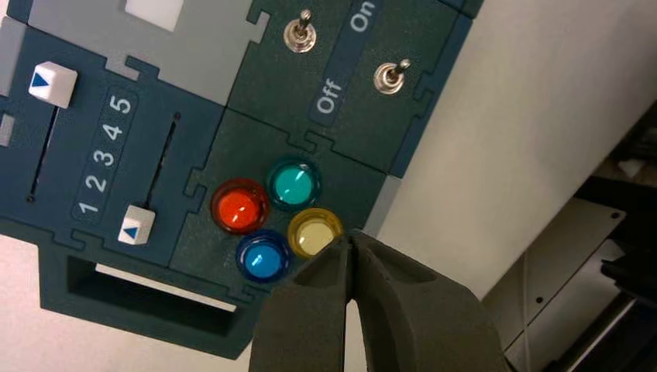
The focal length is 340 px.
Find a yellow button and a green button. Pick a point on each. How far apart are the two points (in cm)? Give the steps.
Yellow button: at (314, 233), depth ≈ 19.4 cm
Green button: at (293, 185), depth ≈ 18.4 cm
Difference in the image plane ≈ 3.0 cm
Depth difference = 19.4 - 18.4 = 1.0 cm
Distance = √(difference in the image plane² + depth difference²) = √(3.0² + 1.0²) = 3.2 cm
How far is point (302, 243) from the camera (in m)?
0.19
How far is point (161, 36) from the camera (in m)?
0.17
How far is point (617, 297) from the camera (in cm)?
34.4
